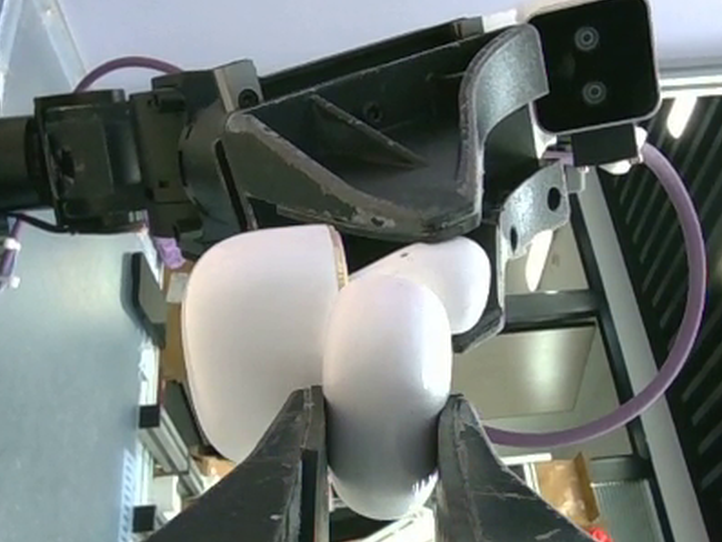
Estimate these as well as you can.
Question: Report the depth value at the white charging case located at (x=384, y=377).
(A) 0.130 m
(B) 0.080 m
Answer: A

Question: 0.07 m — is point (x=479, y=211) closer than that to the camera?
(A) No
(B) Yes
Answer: A

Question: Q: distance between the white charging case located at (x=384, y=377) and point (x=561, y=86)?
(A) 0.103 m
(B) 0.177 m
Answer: B

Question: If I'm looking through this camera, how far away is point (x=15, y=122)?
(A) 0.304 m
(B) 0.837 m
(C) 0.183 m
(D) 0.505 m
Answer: D

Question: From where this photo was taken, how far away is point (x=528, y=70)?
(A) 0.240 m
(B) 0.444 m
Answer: A

